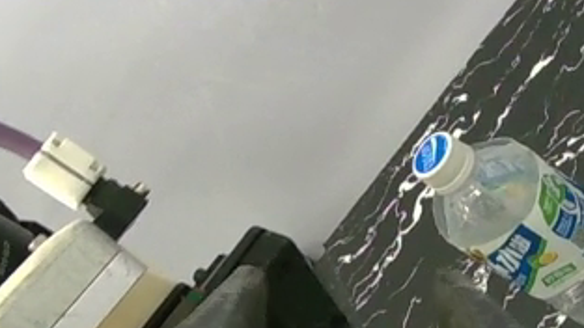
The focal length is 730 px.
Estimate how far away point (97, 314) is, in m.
0.198
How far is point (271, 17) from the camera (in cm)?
76.0
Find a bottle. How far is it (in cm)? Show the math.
Position in the image: (519, 217)
Edge pixels: (508, 279), (573, 181)
Size in the image = √((573 - 508)² + (279 - 181)²) = 118 px
True size ≈ 6.9 cm
Depth = focal length × true size / size in the image = 730 × 6.9 / 118 = 42.7 cm
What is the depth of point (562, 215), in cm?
40.9
